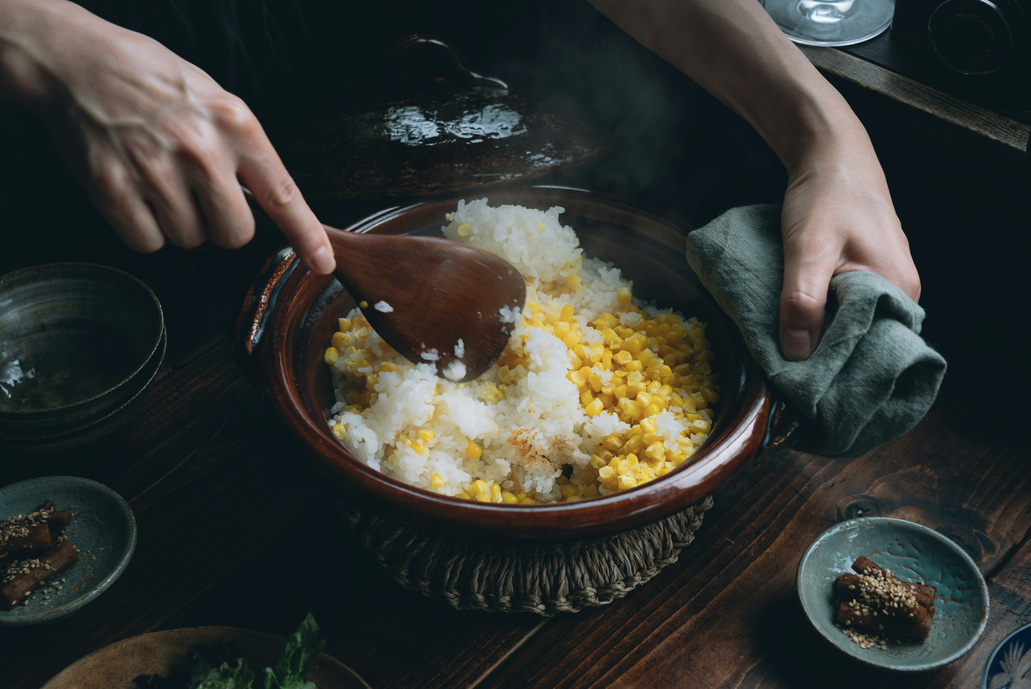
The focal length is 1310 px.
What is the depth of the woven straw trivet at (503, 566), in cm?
70.5
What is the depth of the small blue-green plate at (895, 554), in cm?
70.6
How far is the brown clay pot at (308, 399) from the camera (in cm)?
71.2
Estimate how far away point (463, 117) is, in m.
0.825
